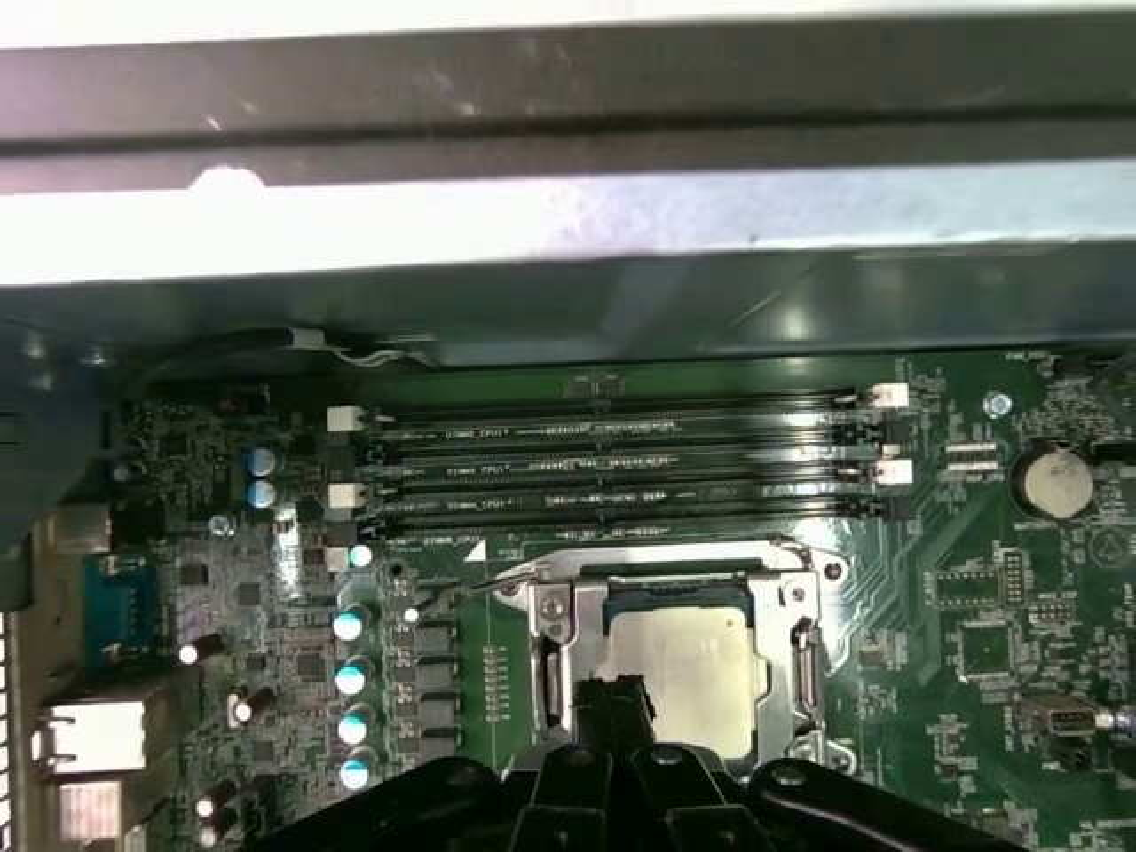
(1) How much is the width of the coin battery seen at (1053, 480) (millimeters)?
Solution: Somewhere near 24 millimeters.
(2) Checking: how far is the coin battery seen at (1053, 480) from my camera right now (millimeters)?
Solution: 202 millimeters from the camera.
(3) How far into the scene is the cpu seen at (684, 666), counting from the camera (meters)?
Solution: Its depth is about 0.197 meters.
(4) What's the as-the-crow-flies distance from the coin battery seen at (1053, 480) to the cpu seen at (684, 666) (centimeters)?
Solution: I'd say 12.0 centimeters.
